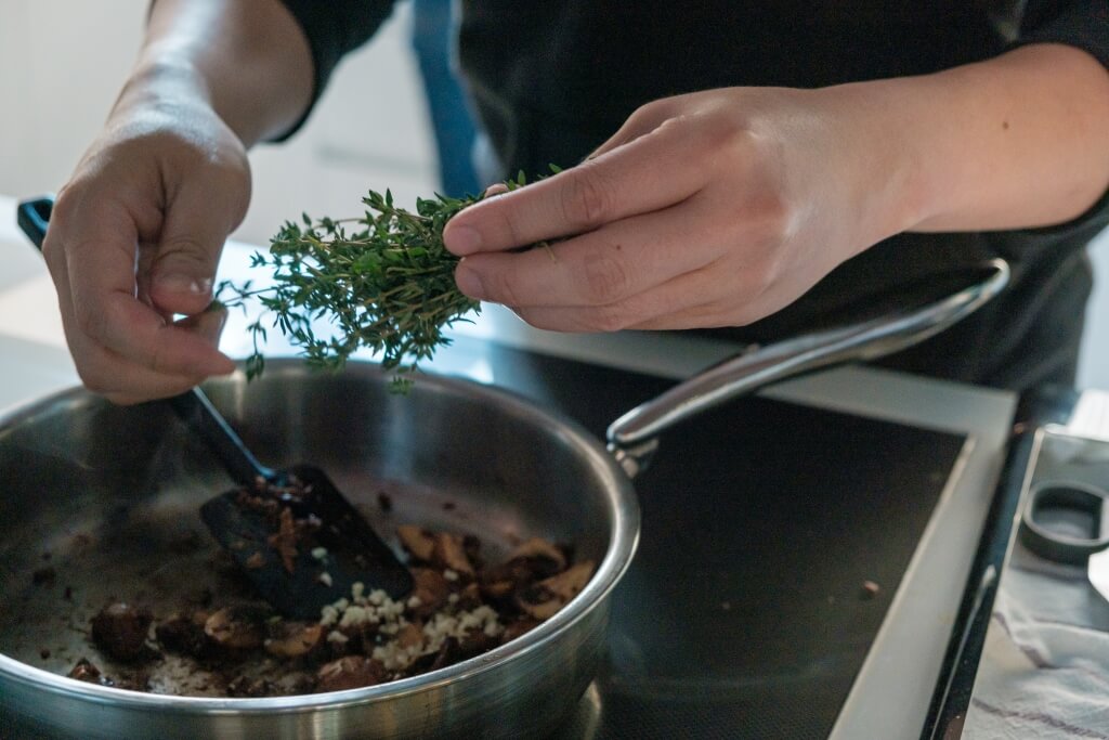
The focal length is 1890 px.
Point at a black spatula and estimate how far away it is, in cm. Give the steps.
Pixel: (277, 510)
Opposite edges: (17, 215), (394, 597)
Size in the image = √((394 - 17)² + (597 - 215)²) = 537 px
Actual size ≈ 23.4 cm
Depth = focal length · actual size / size in the image = 1890 · 23.4 / 537 = 82.4 cm
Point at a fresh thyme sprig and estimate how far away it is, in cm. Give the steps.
Pixel: (361, 284)
Opposite edges: (224, 304), (553, 168)
Size in the image = √((553 - 224)² + (304 - 168)²) = 356 px
Actual size ≈ 13.8 cm
Depth = focal length · actual size / size in the image = 1890 · 13.8 / 356 = 73.3 cm
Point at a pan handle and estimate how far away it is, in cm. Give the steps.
Pixel: (793, 363)
Opposite edges: (607, 436), (1006, 280)
Size in the image = √((1006 - 607)² + (436 - 280)²) = 428 px
Actual size ≈ 19.2 cm
Depth = focal length · actual size / size in the image = 1890 · 19.2 / 428 = 84.8 cm
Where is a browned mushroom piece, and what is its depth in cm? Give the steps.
Pixel: (555, 592)
Opposite edges: (521, 610), (592, 567)
Size in the image = √((592 - 521)² + (610 - 567)²) = 83 px
Actual size ≈ 3.5 cm
Depth = focal length · actual size / size in the image = 1890 · 3.5 / 83 = 79.7 cm
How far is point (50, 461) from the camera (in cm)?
83.4
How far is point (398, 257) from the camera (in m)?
0.715
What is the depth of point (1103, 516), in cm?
85.5
